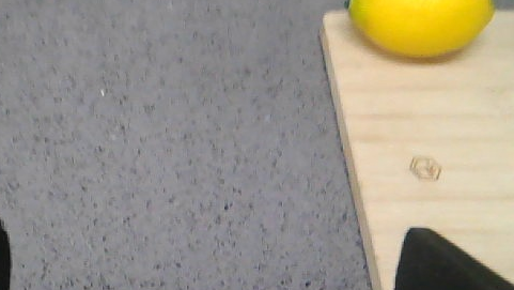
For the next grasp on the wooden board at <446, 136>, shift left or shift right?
right
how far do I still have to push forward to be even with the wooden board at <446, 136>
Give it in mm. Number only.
198
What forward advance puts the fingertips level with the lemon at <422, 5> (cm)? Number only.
22.3
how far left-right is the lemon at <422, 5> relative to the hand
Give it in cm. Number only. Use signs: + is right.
13.3
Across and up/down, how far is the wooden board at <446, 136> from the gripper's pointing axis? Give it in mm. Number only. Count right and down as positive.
[148, 56]
